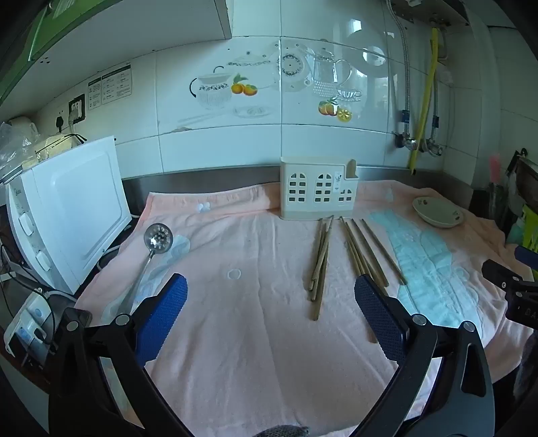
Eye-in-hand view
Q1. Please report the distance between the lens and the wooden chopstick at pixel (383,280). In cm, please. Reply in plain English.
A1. Its depth is about 30.8 cm.

